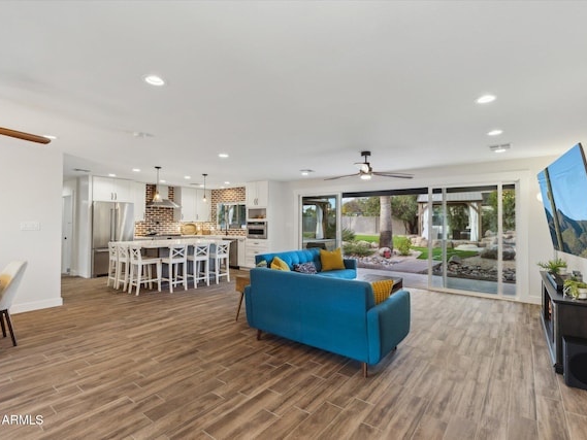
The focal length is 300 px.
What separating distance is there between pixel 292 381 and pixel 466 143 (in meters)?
3.69

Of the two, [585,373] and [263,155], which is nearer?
[585,373]

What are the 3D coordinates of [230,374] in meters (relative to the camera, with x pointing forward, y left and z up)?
(2.65, 0.54, -1.34)

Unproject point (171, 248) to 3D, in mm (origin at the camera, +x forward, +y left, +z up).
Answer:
(5819, 2300, -548)

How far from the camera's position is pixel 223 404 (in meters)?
2.22

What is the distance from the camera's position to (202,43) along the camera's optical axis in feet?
6.17

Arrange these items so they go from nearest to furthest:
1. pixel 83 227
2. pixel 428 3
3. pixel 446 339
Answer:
pixel 428 3
pixel 446 339
pixel 83 227

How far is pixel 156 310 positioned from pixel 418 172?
5.34 meters

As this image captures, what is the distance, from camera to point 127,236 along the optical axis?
7715 mm

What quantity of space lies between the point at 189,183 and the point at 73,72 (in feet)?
21.4

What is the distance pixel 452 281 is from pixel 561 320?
127 inches

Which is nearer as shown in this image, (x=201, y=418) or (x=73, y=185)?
(x=201, y=418)

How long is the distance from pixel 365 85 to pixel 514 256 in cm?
457

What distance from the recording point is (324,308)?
2829 mm

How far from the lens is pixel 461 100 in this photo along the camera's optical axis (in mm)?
2667

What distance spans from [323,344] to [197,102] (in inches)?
100

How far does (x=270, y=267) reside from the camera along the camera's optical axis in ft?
13.2

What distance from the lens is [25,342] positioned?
333 cm

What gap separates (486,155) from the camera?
473cm

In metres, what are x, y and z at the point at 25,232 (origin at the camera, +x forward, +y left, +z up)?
(4.43, 3.83, -0.18)

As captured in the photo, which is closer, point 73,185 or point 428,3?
point 428,3

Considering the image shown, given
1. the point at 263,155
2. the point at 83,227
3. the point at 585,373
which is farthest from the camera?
the point at 83,227

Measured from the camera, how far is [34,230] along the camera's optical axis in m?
4.52
